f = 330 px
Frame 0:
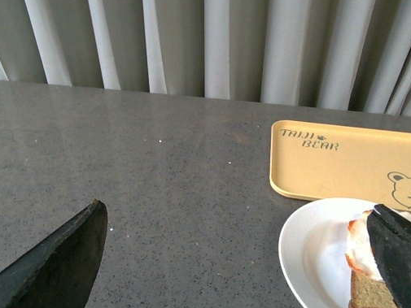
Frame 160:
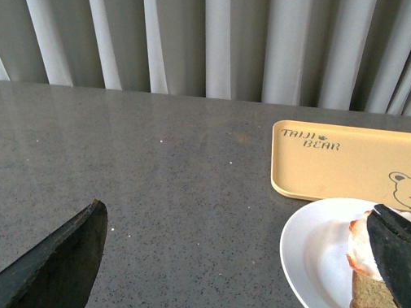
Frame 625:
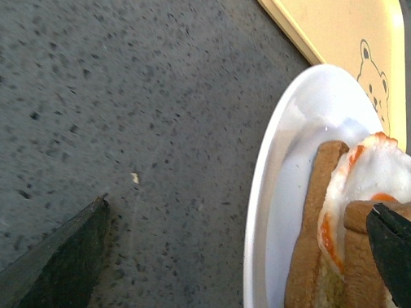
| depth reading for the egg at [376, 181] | 18.8 cm. |
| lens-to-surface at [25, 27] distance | 9.1 cm. |
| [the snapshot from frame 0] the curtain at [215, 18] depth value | 64.1 cm. |
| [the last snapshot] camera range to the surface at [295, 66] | 20.9 cm. |
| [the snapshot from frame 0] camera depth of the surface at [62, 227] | 8.4 cm. |
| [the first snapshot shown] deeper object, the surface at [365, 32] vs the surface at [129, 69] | The surface at [129, 69]. |
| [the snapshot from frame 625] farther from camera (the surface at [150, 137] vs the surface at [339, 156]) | The surface at [339, 156]. |
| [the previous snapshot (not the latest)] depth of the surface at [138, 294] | 34.3 cm. |
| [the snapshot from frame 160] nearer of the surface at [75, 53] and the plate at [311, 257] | The plate at [311, 257]. |
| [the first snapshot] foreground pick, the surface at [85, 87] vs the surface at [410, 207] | The surface at [410, 207]. |
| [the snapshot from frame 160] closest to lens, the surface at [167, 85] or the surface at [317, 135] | The surface at [317, 135]. |
